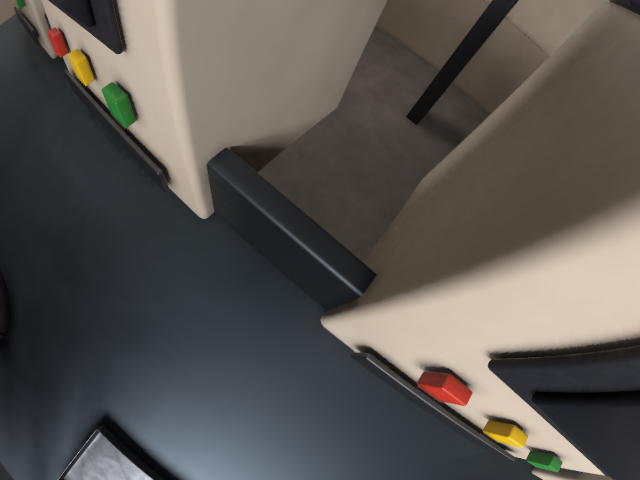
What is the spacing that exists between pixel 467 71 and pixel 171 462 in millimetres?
3643

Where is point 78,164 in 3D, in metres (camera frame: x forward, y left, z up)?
(0.715, 0.779, 0.243)

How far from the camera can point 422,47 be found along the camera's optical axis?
2.645 meters

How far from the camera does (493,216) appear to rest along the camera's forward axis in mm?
276

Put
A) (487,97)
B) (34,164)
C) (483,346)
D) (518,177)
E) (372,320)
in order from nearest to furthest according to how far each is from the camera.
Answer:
1. (518,177)
2. (483,346)
3. (372,320)
4. (34,164)
5. (487,97)

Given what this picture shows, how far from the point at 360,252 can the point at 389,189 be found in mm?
527

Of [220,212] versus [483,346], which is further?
[220,212]

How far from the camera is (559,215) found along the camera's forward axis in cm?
16.7

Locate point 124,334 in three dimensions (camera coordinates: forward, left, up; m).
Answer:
(0.622, 0.502, -0.243)

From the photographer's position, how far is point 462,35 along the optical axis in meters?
2.256

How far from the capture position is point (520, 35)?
1859 millimetres

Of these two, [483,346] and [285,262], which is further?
[285,262]

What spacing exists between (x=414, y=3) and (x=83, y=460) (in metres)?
3.892

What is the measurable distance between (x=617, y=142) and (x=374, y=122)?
2.218 meters

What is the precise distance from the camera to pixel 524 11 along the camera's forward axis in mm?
1668

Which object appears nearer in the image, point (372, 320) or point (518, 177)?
point (518, 177)

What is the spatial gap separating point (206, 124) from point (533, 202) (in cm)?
47.9

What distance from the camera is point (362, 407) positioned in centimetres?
71.6

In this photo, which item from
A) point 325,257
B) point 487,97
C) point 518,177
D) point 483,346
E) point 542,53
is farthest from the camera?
point 487,97

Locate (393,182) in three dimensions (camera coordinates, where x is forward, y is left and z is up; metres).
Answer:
(2.018, -0.516, 0.404)

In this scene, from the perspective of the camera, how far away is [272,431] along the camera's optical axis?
2.104ft

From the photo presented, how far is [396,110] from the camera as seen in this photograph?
2.292 meters

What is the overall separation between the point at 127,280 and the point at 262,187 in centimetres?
46.0
